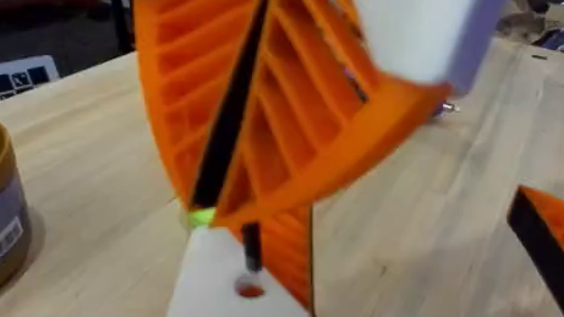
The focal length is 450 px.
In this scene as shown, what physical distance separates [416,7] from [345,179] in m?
0.042

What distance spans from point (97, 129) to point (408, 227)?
0.381 m

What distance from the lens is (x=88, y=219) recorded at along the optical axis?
0.417 metres

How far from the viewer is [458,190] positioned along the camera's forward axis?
18.44 inches

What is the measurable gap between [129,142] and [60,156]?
0.235 feet

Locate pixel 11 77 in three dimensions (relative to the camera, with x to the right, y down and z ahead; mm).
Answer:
(-840, -250, 1453)

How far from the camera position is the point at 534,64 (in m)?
0.791

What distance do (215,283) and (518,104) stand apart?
2.155 ft

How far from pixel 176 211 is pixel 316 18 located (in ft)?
1.151

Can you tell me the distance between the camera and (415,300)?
34.7 centimetres

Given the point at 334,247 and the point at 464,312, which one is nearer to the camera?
the point at 464,312

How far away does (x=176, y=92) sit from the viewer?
0.438ft

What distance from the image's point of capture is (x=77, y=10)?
12.550 feet

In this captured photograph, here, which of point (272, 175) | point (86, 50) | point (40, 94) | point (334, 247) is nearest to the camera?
point (272, 175)

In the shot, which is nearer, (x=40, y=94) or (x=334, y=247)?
(x=334, y=247)

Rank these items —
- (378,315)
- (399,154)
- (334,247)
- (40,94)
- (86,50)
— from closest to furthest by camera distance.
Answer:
1. (378,315)
2. (334,247)
3. (399,154)
4. (40,94)
5. (86,50)

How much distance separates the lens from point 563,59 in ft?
2.685

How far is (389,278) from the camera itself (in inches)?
14.41

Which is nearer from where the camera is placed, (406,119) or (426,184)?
(406,119)

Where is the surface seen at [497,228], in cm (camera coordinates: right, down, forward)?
(20.9, 6.8, 41.9)

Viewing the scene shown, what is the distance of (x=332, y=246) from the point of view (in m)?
0.394

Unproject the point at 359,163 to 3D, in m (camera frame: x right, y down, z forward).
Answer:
(0.018, 0.001, 0.103)
